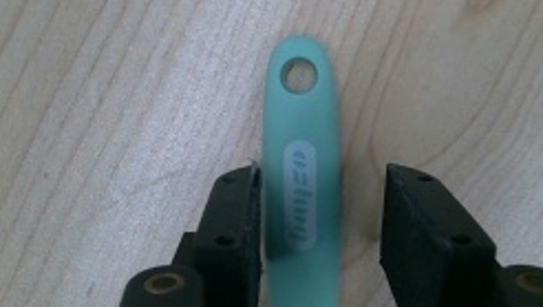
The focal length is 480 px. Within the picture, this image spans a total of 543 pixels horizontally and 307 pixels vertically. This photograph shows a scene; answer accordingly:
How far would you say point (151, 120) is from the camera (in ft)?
0.359

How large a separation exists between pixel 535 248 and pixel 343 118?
53 millimetres

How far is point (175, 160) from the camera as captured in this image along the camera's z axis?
0.110 meters

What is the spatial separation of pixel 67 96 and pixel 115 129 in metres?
0.013

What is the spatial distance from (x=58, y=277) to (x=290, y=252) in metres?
0.061

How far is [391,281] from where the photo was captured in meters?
0.088

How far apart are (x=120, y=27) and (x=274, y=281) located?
0.065 metres

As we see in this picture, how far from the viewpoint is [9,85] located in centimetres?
11.0

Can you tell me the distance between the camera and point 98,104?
110mm

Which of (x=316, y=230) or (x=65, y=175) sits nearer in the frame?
(x=316, y=230)

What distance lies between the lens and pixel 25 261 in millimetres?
114

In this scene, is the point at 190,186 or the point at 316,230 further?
the point at 190,186

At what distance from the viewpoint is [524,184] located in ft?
0.350

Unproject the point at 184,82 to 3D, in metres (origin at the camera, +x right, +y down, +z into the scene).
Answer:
(-0.020, -0.016, 0.108)

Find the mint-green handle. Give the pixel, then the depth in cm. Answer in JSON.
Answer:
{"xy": [307, 235], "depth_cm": 8.9}

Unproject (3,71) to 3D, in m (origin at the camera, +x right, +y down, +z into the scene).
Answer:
(-0.062, -0.019, 0.110)

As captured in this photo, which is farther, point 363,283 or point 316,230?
point 363,283

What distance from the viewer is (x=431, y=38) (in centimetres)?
10.5
